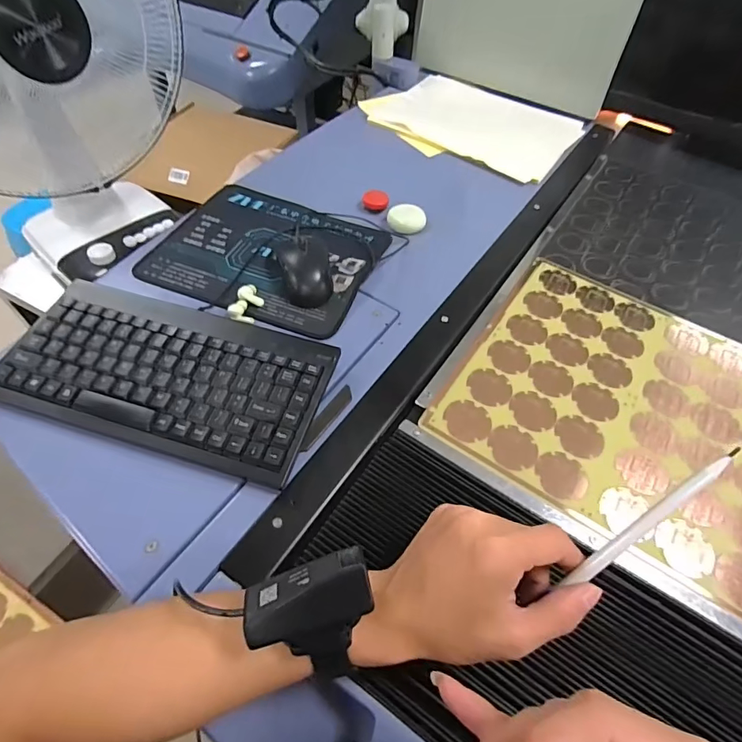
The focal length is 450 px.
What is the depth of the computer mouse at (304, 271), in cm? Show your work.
Opposite edges: (305, 235), (305, 309)
Actual size ≈ 8.5 cm
Size in the image = 309 - 235 = 74 px
Distance from the camera = focal length · actual size / size in the image = 450 · 8.5 / 74 = 51.7 cm
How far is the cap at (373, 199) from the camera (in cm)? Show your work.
Opposite edges: (361, 201), (389, 201)
Actual size ≈ 4.2 cm
Size in the image = 389 - 361 = 28 px
Distance from the camera = focal length · actual size / size in the image = 450 · 4.2 / 28 = 67.5 cm
